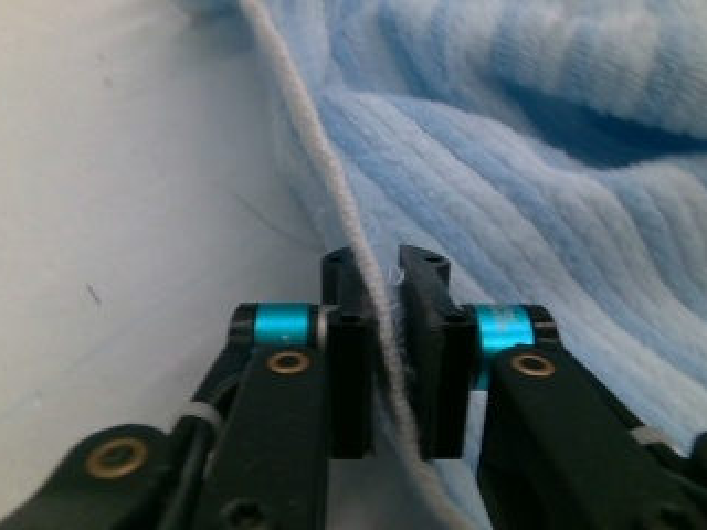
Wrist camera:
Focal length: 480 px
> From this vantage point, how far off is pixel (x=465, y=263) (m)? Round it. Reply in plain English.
0.11 m, roughly.
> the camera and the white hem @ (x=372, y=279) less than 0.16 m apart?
yep
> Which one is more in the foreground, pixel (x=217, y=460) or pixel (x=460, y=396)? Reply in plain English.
Pixel (x=217, y=460) sits closer.
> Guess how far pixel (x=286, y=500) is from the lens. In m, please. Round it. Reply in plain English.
It's about 0.05 m away.
